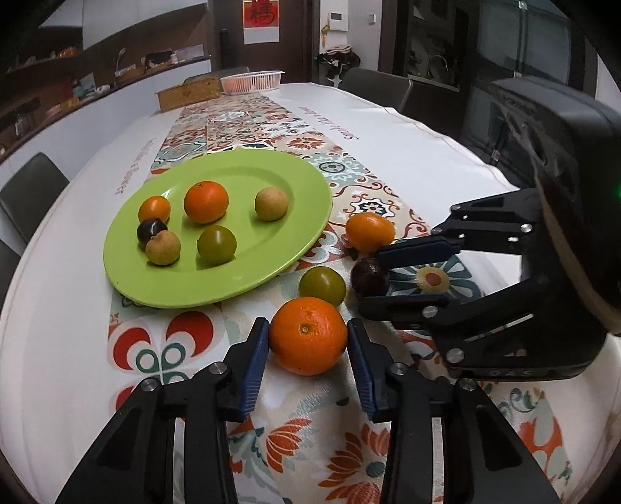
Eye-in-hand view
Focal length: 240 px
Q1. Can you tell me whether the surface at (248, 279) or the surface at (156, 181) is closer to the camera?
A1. It looks like the surface at (248, 279) is nearer.

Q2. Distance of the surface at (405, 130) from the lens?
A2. I'd say 41.1 cm.

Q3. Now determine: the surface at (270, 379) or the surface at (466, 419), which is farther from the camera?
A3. Looks like the surface at (270, 379).

